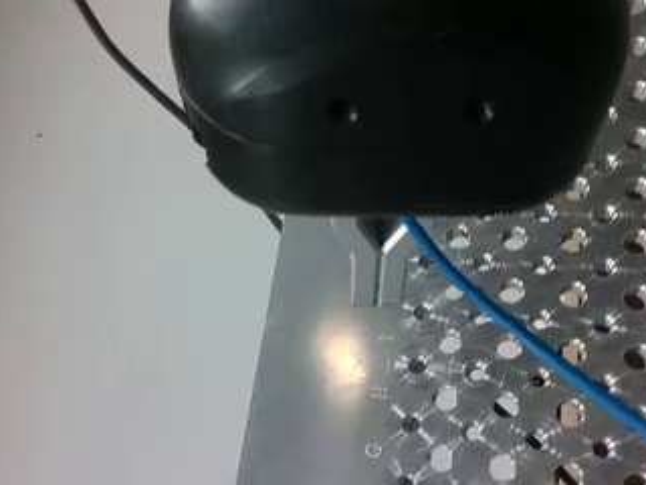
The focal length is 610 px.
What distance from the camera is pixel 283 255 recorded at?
0.820 ft

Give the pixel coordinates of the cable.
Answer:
(544, 350)

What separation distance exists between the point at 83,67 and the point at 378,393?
4.201 ft

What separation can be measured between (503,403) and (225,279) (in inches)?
32.61

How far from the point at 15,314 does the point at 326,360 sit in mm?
1086

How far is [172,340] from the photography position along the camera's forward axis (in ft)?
3.29

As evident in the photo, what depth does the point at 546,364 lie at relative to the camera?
8.07 inches

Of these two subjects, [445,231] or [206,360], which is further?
[206,360]

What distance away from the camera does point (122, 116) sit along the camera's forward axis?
122.8 cm

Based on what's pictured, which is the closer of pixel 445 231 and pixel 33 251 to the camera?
pixel 445 231

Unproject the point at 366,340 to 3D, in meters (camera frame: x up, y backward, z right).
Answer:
(-0.036, -0.227, 0.016)

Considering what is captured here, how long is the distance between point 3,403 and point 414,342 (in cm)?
107.7

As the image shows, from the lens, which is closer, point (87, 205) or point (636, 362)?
point (636, 362)

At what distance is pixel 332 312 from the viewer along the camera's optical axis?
235mm

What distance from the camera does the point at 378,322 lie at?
22.8 cm

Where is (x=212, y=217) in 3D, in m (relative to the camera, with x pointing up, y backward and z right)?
(0.043, -1.051, -0.188)

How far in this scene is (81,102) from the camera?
127.9 centimetres

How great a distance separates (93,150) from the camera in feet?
4.02
